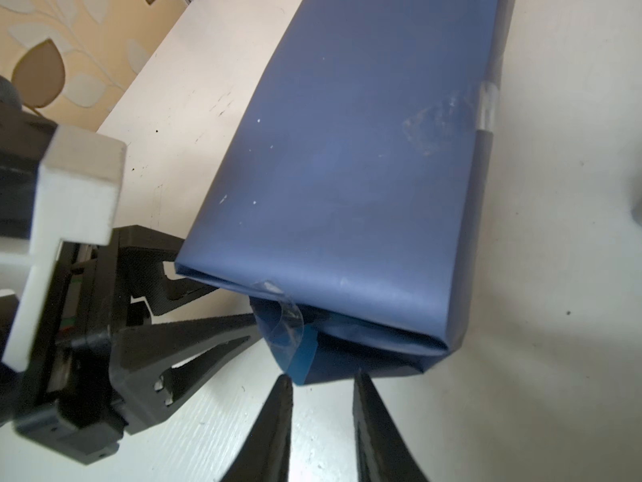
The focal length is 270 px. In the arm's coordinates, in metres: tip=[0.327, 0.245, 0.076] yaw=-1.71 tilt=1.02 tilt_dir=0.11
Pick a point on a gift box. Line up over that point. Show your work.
Gift box: at (480, 179)
Going straight down, the gripper lands at: (366, 389)
Gap right in the image ≈ 0.064 m
Gap up in the image ≈ 0.060 m
Image right, in the arm's axes = (cos(yaw), sin(yaw)) = (cos(-1.71), sin(-1.71)) = (-0.139, -0.990)
Image up, in the arm's axes = (-sin(yaw), cos(yaw)) = (0.990, -0.139)
Move = gap right × image right + gap up × image up = 0.064 × (-0.139, -0.990) + 0.060 × (0.990, -0.139) = (0.051, -0.072) m
Target = tip + move = (0.327, 0.245) + (0.051, -0.072) = (0.378, 0.173) m
Length of the move = √(0.051² + (-0.072)²) = 0.088 m
Lined up already (within 0.02 m)? 0.088 ≥ 0.02, so no
